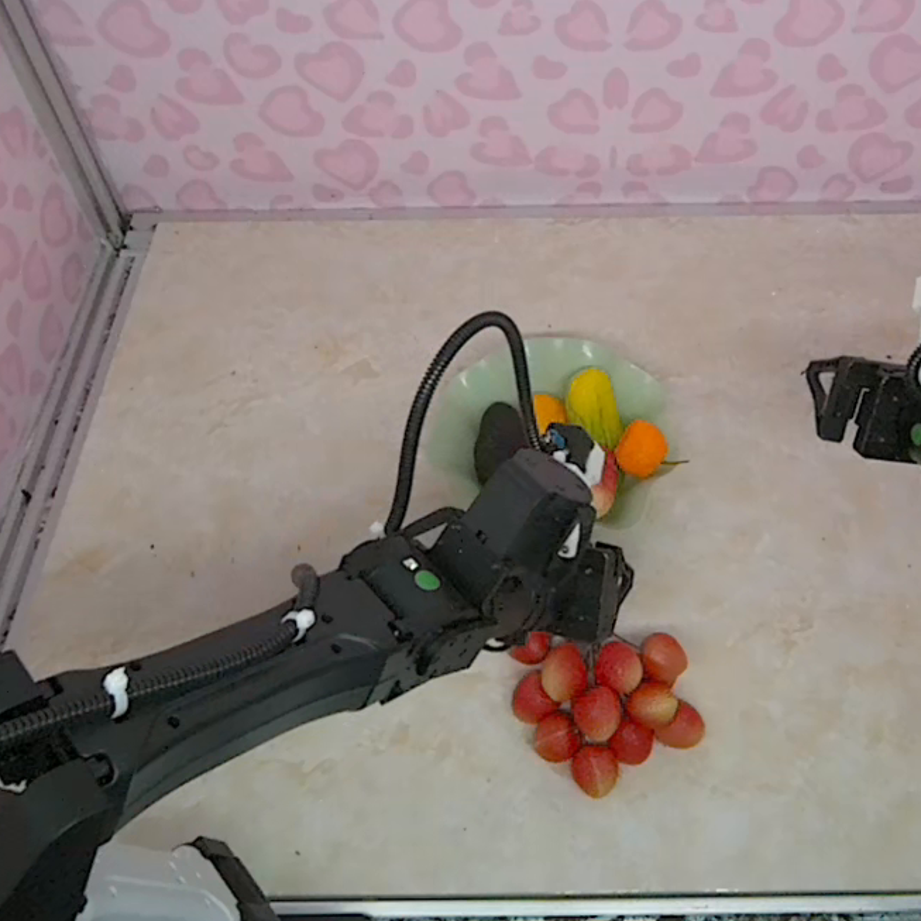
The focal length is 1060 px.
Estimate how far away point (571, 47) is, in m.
1.104
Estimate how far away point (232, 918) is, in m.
0.624
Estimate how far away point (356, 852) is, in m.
0.807
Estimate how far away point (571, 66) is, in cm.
112.4
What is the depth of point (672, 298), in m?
1.159
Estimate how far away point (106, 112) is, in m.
1.156
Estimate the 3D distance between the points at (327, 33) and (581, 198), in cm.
34.8
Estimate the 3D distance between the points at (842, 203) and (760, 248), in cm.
13.8
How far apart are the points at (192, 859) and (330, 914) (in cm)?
18.0
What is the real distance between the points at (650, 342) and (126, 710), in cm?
72.8
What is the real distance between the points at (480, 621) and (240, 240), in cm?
72.8
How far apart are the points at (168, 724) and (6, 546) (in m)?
0.657
